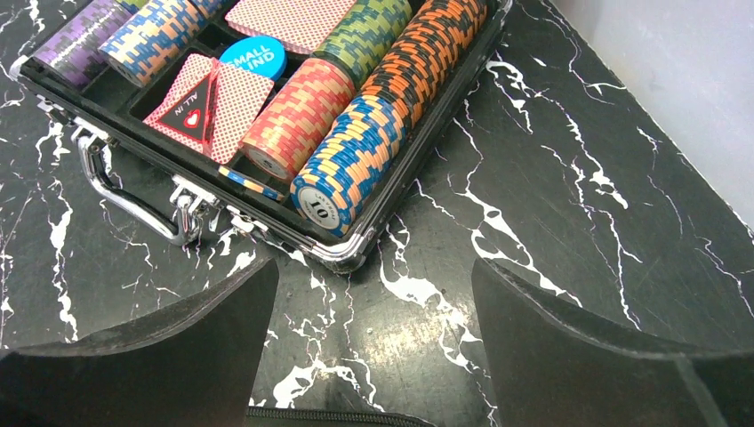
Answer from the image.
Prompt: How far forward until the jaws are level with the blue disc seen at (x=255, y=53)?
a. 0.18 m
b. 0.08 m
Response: a. 0.18 m

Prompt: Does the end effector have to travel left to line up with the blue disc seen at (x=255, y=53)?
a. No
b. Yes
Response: b. Yes

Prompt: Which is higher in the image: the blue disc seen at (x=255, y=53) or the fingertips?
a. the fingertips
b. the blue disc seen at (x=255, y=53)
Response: b. the blue disc seen at (x=255, y=53)

